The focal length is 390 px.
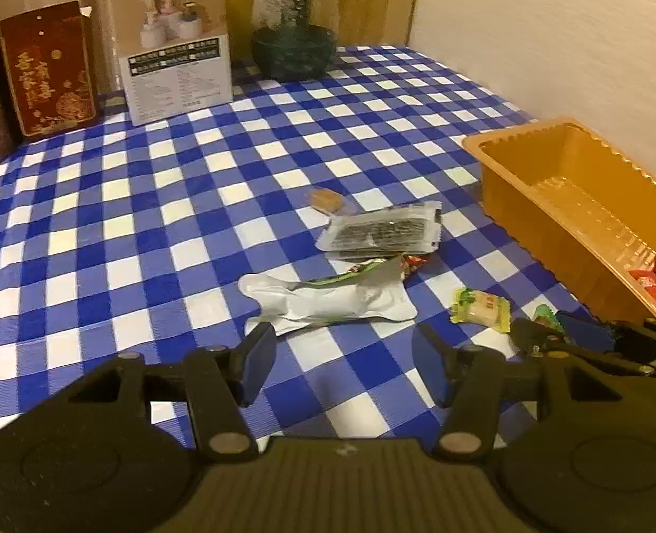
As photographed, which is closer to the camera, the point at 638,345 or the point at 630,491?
the point at 630,491

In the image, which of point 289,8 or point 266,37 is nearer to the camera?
point 289,8

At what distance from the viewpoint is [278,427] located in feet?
0.697

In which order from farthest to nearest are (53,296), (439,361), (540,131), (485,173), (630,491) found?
(540,131) → (485,173) → (53,296) → (439,361) → (630,491)

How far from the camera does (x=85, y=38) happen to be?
13.30 inches

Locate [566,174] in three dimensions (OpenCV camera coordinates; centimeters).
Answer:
(28.7, -10.6, 40.2)

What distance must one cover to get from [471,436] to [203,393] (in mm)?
55

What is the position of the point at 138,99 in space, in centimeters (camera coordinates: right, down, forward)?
(-23.1, -19.6, 40.3)

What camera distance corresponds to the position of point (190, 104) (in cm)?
44.2

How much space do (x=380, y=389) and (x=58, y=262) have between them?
0.888 feet

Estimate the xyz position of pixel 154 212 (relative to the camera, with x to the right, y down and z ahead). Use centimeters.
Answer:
(-15.5, -4.6, 32.5)

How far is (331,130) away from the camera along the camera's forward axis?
43.3 centimetres

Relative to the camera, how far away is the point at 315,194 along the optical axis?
0.331 metres

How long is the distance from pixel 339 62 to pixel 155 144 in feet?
1.142

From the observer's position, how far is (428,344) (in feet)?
0.387

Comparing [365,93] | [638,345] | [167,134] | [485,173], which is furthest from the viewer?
[365,93]

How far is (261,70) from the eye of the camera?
517mm

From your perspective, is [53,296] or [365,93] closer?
[53,296]

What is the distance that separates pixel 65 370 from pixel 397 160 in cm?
36.0

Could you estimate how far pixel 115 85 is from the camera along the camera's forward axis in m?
0.458

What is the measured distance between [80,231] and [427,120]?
0.421 m

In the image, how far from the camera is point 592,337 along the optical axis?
205 millimetres

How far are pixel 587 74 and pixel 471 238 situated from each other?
340 mm
